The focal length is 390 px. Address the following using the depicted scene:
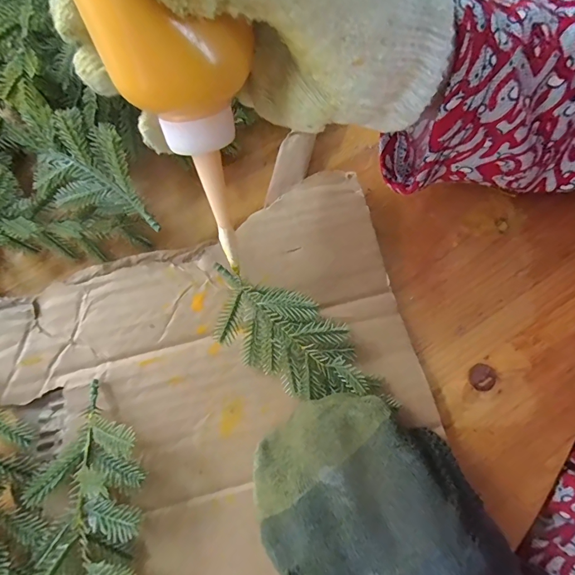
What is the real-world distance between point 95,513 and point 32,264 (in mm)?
166

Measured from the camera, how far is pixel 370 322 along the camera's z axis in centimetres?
23.0

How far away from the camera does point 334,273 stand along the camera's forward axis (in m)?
0.237

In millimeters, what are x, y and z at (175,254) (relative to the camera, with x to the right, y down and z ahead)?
(-68, -20, 237)

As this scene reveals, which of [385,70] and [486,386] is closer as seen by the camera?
[385,70]

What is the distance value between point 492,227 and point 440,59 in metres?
0.136

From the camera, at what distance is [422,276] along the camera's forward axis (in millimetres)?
245

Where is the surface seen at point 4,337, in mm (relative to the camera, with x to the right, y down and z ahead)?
(-160, 28, 220)

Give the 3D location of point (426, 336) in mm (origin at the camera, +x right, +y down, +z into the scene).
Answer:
(84, 30, 235)

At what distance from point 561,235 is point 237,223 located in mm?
210

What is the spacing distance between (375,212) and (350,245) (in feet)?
0.112

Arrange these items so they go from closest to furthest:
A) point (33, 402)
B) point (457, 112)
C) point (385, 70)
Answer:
1. point (385, 70)
2. point (457, 112)
3. point (33, 402)

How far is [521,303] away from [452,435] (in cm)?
9.2

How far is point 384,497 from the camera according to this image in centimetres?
16.6

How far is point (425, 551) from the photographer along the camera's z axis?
0.150 m

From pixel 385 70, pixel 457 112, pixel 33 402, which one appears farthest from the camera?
pixel 33 402

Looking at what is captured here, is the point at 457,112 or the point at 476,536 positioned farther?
the point at 457,112

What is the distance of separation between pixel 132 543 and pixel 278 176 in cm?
22.2

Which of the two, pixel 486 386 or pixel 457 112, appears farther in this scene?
pixel 486 386

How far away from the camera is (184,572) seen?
0.640 feet

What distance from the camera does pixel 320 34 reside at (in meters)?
0.134

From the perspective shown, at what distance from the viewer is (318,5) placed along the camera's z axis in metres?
0.126

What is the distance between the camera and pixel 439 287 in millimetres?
243
